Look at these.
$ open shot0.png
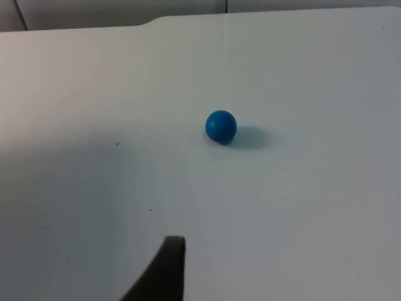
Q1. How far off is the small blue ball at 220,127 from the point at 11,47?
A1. around 43.8cm

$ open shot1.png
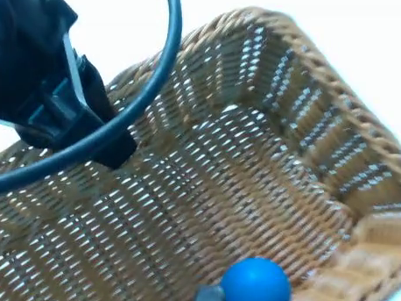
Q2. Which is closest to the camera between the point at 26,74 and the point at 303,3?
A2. the point at 26,74

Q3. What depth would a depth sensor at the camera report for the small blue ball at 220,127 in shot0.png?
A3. around 48.8cm

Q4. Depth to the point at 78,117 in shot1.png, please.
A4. around 26.6cm

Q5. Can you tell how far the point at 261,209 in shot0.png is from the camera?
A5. around 44.9cm

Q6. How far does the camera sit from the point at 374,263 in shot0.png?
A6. around 40.3cm

